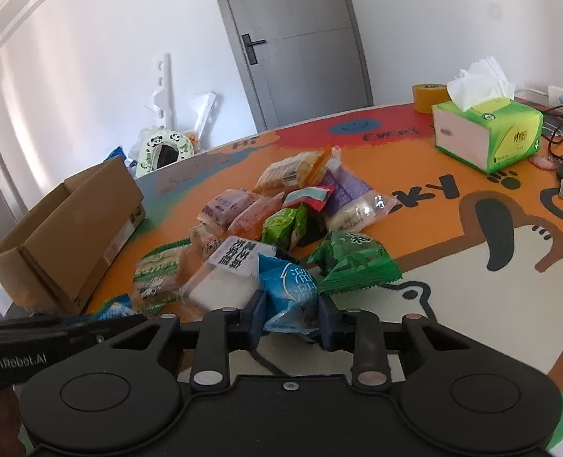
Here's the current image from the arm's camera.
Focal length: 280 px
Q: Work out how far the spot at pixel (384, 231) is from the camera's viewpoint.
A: 21.6 centimeters
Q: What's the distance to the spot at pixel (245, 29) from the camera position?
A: 149.7 centimeters
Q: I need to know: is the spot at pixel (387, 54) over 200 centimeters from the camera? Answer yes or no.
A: no
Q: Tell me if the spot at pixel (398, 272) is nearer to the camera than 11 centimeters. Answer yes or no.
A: no
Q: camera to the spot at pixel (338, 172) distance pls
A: 24.2 centimeters
